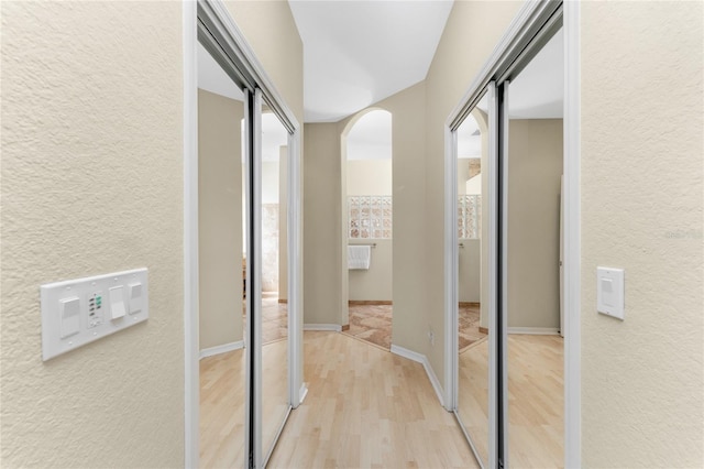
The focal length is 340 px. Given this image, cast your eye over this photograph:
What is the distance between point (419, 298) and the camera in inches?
126

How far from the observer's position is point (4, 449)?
0.46 m

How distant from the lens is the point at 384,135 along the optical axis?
4.98m

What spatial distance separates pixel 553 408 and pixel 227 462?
4.02ft

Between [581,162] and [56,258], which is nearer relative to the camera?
[56,258]

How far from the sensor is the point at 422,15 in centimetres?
227

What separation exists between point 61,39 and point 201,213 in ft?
2.15

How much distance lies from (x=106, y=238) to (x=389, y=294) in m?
5.29

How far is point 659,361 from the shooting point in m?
0.64

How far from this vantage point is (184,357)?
90 centimetres

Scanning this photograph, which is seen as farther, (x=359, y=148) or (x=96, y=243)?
(x=359, y=148)

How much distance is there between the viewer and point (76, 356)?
1.87 feet

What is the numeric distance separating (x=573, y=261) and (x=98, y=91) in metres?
1.10

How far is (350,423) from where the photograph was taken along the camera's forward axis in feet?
7.04

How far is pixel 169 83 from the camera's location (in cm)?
83

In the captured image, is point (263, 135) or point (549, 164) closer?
point (549, 164)

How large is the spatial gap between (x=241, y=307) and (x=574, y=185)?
134 centimetres

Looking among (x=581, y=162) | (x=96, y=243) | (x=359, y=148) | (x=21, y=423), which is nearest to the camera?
(x=21, y=423)

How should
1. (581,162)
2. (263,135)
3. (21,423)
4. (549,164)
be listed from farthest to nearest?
(263,135) > (549,164) > (581,162) > (21,423)

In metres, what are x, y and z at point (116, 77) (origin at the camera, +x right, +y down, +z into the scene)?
(-0.45, -0.30, 0.66)

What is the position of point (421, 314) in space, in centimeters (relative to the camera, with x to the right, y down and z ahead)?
(64, 73, 317)

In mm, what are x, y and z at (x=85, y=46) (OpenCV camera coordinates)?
(-453, -318, 583)

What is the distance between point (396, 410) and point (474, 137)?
1.81 meters
